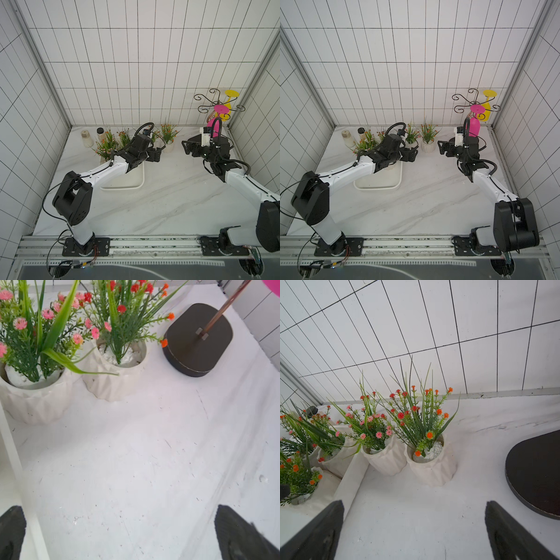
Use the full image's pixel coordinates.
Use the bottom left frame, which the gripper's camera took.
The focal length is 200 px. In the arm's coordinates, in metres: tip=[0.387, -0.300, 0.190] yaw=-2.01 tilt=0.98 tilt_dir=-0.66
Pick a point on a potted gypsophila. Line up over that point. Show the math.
Potted gypsophila: at (35, 401)
Spot straight below the gripper: (73, 513)
Gap right in the image ≈ -0.057 m
Gap up in the image ≈ 0.100 m
Image right, in the arm's axes = (cos(yaw), sin(yaw)) = (cos(-2.01), sin(-2.01)) = (-0.425, -0.905)
Image up, in the arm's axes = (-sin(yaw), cos(yaw)) = (0.905, -0.425)
Move = gap right × image right + gap up × image up = -0.057 × (-0.425, -0.905) + 0.100 × (0.905, -0.425) = (0.115, 0.009) m
New position = tip + move = (0.387, -0.300) + (0.115, 0.009) = (0.502, -0.291) m
Distance to move = √(0.115² + 0.009²) = 0.115 m
Already lined up (within 0.02 m)? 0.115 ≥ 0.02, so no
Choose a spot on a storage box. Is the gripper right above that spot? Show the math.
Storage box: at (0, 417)
Spot straight below the gripper: (73, 513)
Gap right in the image ≈ -0.084 m
Gap up in the image ≈ 0.075 m
Image right, in the arm's axes = (cos(yaw), sin(yaw)) = (cos(-2.01), sin(-2.01)) = (-0.425, -0.905)
Image up, in the arm's axes = (-sin(yaw), cos(yaw)) = (0.905, -0.425)
Move = gap right × image right + gap up × image up = -0.084 × (-0.425, -0.905) + 0.075 × (0.905, -0.425) = (0.104, 0.044) m
New position = tip + move = (0.387, -0.300) + (0.104, 0.044) = (0.491, -0.256) m
Distance to move = √(0.104² + 0.044²) = 0.113 m
Lined up (within 0.02 m)? 0.113 ≥ 0.02, so no
